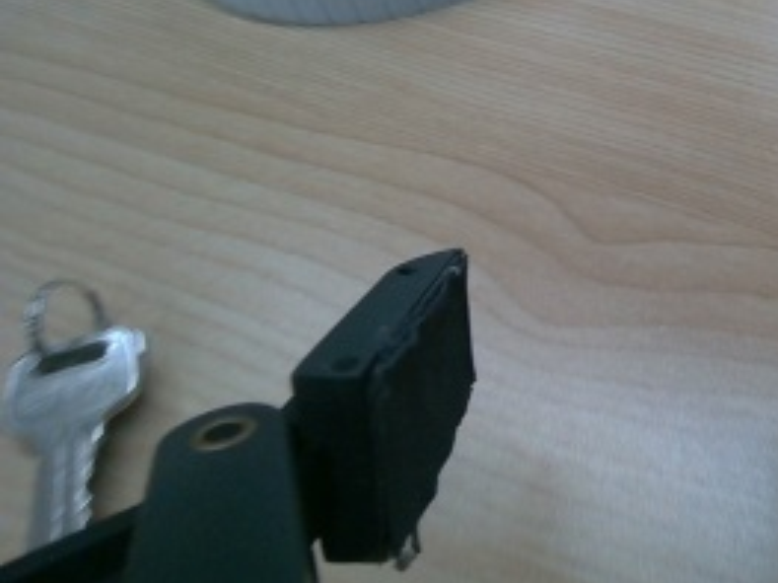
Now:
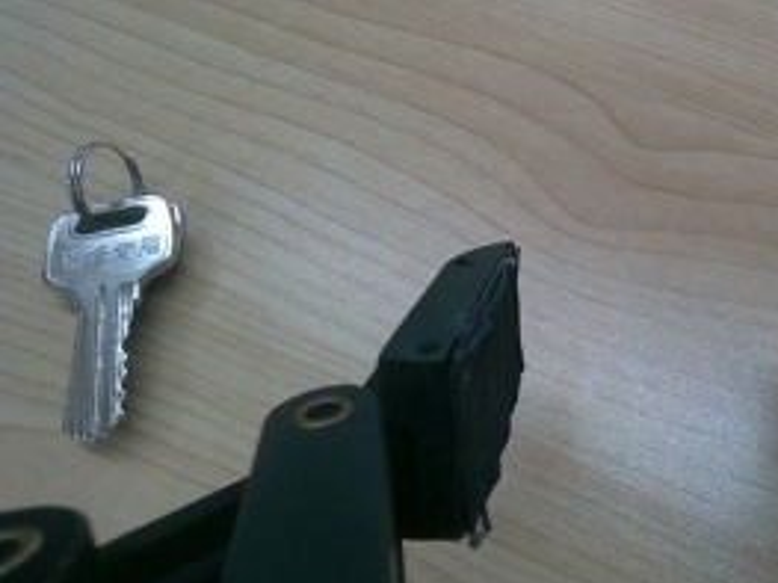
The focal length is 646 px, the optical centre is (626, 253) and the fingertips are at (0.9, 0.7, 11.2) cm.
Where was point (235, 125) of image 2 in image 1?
[197, 247]
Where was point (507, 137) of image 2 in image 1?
[467, 241]
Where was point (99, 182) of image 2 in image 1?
[60, 318]
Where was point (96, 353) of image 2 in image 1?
[55, 503]
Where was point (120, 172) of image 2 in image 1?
[82, 308]
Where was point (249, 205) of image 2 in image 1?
[213, 328]
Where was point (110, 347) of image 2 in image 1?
[71, 495]
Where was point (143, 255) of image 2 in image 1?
[106, 391]
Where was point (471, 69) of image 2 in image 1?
[429, 175]
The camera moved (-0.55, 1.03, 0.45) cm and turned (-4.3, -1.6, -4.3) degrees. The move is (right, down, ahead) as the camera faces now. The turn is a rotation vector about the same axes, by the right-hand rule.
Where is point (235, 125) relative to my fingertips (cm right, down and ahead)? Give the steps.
In image 1: (197, 247)
Lens distortion: small
Corrected for the turn = (197, 247) rotated by (4.3, 1.6, 4.3) degrees = (224, 168)
Disparity in y = 168 - 125 = 43 px
Pixels from centre = 168 - 253 = -85 px
Depth = (focal length × move down - pixels from centre × move ahead) / disparity = (646 × 1.03 - (-85) × 0.45) / 43 = (665.38 - (-38.25)) / 43 = 703.63 / 43 = 16.4 cm
Right of the camera ≈ -10.1 cm
Down from the camera ≈ -3.3 cm
Offset = (right, down, depth) - fingertips = (-10.1, -3.3, 16.4) - (0.9, 0.7, 11.2) = (-11.0, -4.0, 5.2) cm
Would the fingertips close on that exact spot? no
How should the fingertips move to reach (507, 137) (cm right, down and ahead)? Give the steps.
In image 1: (467, 241)
Lens distortion: small
Corrected for the turn = (467, 241) rotated by (4.3, 1.6, 4.3) degrees = (488, 181)
Disparity in y = 181 - 137 = 44 px
Pixels from centre = 181 - 253 = -72 px
Depth = (focal length × move down - pixels from centre × move ahead) / disparity = (646 × 1.03 - (-72) × 0.45) / 44 = (665.38 - (-32.4)) / 44 = 697.78 / 44 = 15.9 cm
Right of the camera = (x - centre x) × depth / focal length = (507 - 626) × 15.9 / 646 = -2.9 cm
Down from the camera = (y - centre y) × depth / focal length = (137 - 253) × 15.9 / 646 = -2.9 cm
Offset = (right, down, depth) - fingertips = (-2.9, -2.9, 15.9) - (0.9, 0.7, 11.2) = (-3.8, -3.6, 4.7) cm
Would the fingertips close on that exact spot? no
